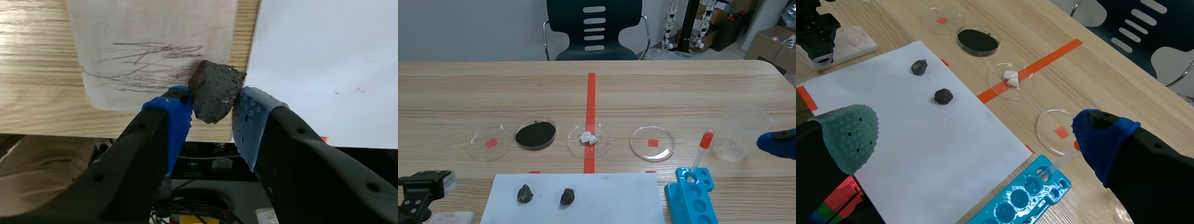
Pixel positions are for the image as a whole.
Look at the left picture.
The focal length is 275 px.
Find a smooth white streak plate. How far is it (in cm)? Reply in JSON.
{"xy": [144, 14], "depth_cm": 9.8}
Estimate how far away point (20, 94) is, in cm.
13.8
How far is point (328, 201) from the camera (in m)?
0.075
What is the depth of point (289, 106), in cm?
13.9
